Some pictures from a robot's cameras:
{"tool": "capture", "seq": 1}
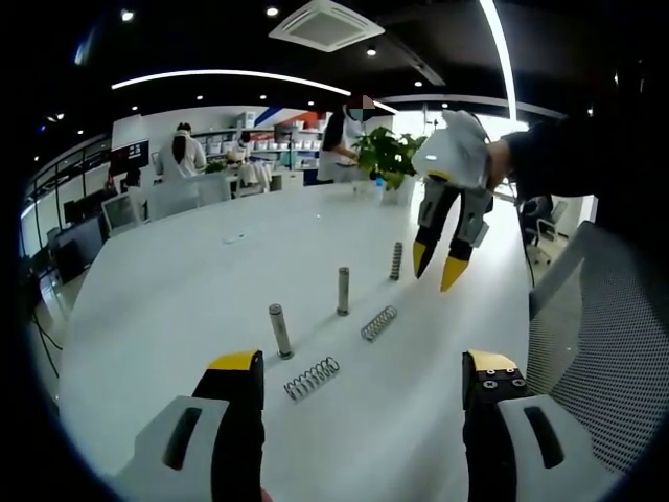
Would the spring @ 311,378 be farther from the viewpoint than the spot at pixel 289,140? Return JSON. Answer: {"result": false}
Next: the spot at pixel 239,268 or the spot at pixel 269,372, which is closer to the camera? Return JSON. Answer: {"result": "spot at pixel 269,372"}
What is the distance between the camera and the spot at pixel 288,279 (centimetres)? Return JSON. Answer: {"result_cm": 32.4}
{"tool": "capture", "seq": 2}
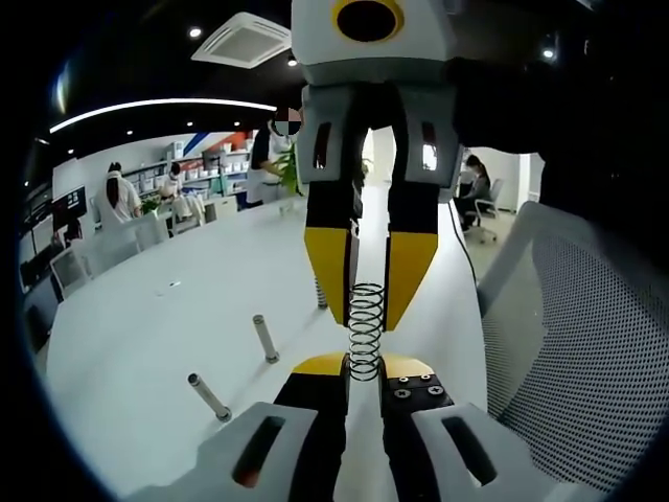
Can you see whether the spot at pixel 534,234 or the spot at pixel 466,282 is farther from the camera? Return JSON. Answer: {"result": "spot at pixel 466,282"}
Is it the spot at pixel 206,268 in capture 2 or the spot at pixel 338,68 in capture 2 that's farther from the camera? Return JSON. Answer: {"result": "spot at pixel 206,268 in capture 2"}
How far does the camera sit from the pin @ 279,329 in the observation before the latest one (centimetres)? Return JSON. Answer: {"result_cm": 17.7}
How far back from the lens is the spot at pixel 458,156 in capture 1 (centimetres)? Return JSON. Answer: {"result_cm": 17.7}
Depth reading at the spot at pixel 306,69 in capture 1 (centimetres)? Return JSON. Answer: {"result_cm": 278.4}
